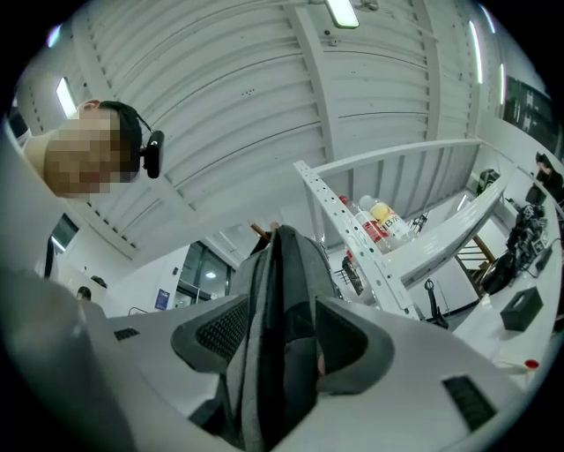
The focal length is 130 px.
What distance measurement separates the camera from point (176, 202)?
138.6 centimetres

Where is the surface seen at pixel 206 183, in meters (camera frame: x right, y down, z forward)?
(-0.890, -0.521, 1.405)

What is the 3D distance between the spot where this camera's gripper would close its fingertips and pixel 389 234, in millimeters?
262

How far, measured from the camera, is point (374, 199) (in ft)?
1.027

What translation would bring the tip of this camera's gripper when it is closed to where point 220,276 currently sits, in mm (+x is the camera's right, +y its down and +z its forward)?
(-2336, 1802, 4543)

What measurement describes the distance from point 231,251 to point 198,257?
1208 mm

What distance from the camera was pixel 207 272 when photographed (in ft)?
13.599

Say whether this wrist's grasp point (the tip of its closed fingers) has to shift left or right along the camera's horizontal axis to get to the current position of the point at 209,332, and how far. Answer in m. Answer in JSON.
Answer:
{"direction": "left", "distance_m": 0.033}

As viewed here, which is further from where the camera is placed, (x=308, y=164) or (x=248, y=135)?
(x=308, y=164)

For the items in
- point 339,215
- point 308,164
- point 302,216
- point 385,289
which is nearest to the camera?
point 385,289

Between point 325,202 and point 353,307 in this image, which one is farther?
point 325,202

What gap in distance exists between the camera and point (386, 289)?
0.536 feet

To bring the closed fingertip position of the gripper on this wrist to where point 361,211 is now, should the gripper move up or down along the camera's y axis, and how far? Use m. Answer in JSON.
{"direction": "up", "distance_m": 0.091}

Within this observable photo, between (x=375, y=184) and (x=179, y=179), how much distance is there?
6.096 ft

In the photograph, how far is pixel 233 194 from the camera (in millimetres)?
1567

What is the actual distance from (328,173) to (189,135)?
1.428 meters

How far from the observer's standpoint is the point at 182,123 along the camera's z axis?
3.027 ft

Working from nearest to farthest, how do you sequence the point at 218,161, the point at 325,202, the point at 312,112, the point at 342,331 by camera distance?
the point at 342,331 < the point at 325,202 < the point at 312,112 < the point at 218,161

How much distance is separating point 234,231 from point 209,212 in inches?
109.87

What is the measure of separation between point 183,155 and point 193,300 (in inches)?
154.11

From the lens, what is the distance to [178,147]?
1.069 metres

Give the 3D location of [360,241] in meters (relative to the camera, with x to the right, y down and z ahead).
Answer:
(0.147, 0.026, 0.231)

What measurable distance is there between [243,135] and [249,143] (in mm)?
101

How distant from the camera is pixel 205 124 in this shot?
3.263 ft

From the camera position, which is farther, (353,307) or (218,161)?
(218,161)

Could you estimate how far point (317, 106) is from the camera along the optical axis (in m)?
1.029

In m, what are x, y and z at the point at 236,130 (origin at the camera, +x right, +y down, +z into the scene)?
(-0.450, -0.953, 1.105)
